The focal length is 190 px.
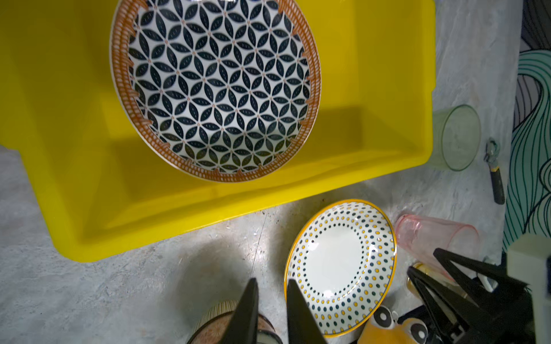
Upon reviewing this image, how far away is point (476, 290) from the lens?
0.233m

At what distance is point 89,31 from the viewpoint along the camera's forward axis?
0.191 metres

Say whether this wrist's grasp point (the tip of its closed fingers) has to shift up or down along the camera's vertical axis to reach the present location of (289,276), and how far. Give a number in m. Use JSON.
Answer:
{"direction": "down", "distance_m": 0.083}

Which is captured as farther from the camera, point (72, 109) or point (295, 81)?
point (295, 81)

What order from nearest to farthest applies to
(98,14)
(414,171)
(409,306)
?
(98,14)
(414,171)
(409,306)

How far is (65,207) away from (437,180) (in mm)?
541

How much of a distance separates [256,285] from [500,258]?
0.755m

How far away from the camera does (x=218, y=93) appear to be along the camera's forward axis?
21.5cm

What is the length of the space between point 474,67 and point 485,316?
0.438 m

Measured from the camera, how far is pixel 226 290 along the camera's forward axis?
0.274m

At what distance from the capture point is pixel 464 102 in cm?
38.9

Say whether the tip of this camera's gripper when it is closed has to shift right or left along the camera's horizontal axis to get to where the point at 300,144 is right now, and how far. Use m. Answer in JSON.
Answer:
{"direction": "right", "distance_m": 0.034}

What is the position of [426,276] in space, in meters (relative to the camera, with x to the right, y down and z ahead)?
(0.181, 0.108, 0.225)

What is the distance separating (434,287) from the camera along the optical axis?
21.4 cm

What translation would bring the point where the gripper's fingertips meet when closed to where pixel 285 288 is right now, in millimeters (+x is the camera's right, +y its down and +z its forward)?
(19, 90, 168)

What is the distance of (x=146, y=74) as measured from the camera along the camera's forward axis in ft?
0.596

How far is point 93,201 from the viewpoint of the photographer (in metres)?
0.155

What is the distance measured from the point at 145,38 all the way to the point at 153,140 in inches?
3.47

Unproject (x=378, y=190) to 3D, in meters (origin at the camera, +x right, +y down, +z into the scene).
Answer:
(0.189, 0.022, 0.343)

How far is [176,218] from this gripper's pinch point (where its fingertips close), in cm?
9.5

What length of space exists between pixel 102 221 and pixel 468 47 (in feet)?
2.050

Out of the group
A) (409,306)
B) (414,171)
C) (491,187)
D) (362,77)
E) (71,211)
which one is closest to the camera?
(71,211)

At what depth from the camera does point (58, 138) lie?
0.438 feet

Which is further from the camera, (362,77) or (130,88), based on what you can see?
(362,77)

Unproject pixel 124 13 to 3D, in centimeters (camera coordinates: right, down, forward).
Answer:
(-12.3, -12.8, 16.2)

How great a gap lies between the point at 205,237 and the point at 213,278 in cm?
5.6

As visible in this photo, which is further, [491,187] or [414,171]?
[491,187]
